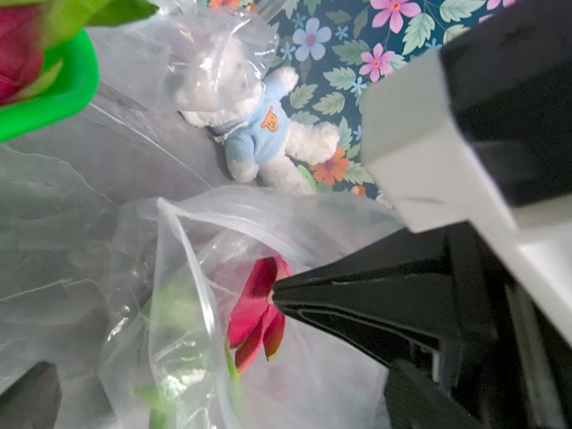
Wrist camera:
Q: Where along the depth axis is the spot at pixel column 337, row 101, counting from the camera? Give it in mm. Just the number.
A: 779
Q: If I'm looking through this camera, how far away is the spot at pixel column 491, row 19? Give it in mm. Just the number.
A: 69
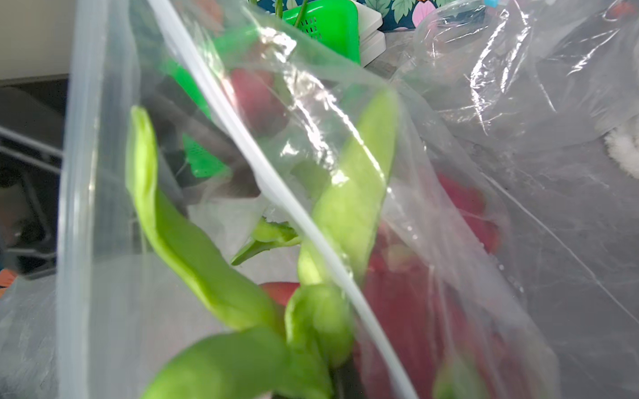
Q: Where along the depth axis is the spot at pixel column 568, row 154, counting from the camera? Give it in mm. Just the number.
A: 308
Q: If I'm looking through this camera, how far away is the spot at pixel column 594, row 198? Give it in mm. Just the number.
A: 281
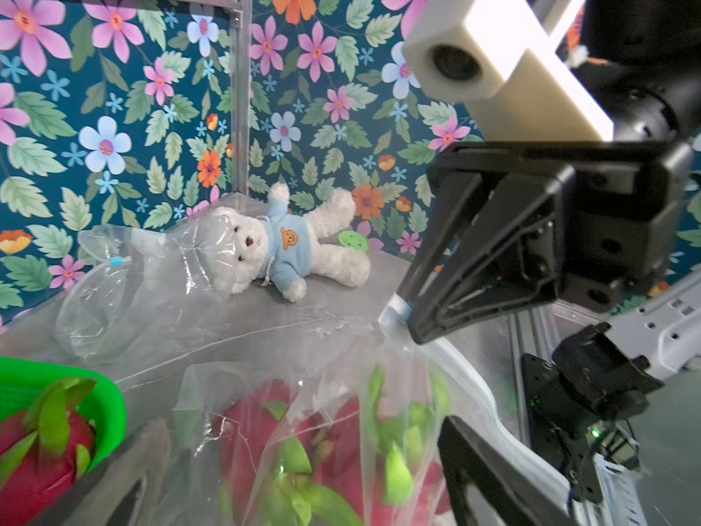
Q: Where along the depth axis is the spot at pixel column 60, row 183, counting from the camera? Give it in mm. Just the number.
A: 390
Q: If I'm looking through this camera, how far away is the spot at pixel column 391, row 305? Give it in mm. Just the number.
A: 141
